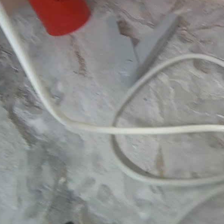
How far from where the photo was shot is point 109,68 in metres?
0.406

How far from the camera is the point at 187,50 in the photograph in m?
0.367

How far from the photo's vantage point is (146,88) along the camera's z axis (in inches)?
13.87

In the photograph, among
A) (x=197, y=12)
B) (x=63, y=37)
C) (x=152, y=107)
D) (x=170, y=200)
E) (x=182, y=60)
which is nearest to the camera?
(x=170, y=200)

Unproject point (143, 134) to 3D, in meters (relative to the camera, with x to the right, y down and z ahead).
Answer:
(0.041, 0.025, 0.311)

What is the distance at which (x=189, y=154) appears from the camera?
0.895ft

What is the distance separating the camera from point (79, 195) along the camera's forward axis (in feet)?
0.985

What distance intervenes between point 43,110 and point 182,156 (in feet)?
0.714

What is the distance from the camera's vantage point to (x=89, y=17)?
1.668 ft

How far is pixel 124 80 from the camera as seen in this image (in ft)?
1.179

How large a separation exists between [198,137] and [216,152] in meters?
0.028

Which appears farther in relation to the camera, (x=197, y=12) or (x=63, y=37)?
(x=63, y=37)

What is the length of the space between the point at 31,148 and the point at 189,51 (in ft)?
0.819

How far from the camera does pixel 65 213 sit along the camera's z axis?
0.969 feet

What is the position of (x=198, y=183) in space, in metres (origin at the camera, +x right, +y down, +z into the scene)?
(0.089, 0.068, 0.248)

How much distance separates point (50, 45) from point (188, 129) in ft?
1.037

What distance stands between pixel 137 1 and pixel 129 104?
9.48 inches

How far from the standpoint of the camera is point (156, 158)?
287 mm

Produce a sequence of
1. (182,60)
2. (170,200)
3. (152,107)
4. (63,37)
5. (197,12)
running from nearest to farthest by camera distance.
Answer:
1. (170,200)
2. (152,107)
3. (182,60)
4. (197,12)
5. (63,37)

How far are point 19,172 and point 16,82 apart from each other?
0.542 ft

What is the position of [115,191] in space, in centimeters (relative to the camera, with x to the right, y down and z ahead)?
(0.7, 7.9, 28.4)

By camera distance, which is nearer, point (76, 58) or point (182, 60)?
point (182, 60)
